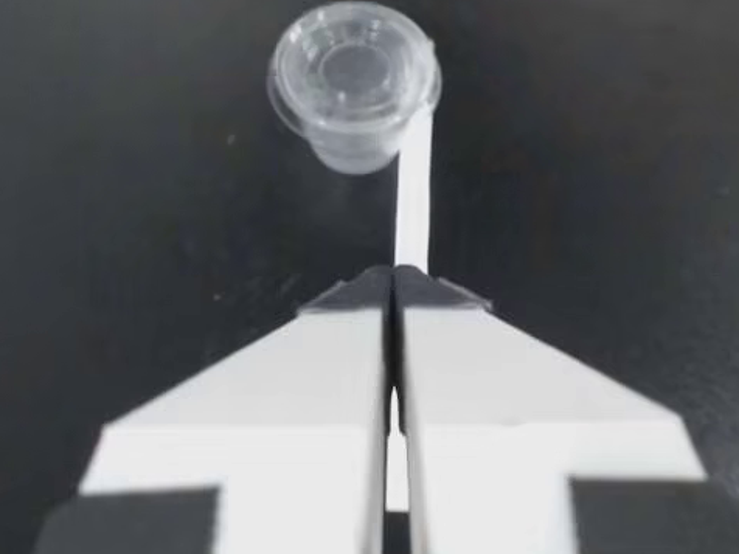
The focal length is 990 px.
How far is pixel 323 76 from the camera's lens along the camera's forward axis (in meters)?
0.267

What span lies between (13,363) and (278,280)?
0.071 metres

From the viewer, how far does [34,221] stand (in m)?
0.278

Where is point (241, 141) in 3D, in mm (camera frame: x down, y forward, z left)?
(-39, 288, 37)

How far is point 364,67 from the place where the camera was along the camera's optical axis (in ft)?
0.880

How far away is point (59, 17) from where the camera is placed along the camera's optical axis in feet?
1.015

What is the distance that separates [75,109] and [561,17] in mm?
151

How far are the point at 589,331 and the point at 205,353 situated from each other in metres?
0.100

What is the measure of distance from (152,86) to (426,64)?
0.087 metres

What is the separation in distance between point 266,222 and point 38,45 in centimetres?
9.6

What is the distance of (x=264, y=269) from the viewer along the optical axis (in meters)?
0.270

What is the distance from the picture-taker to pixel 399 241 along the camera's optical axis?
27.3cm

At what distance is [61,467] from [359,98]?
121mm

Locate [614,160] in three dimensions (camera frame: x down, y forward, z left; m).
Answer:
(-0.034, 0.283, -0.071)

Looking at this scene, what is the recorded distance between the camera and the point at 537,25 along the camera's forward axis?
1.001ft

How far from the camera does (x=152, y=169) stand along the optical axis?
28.4cm

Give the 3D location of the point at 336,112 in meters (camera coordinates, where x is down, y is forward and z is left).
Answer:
(-0.044, 0.262, 0.009)

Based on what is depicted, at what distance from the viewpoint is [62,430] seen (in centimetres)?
25.1
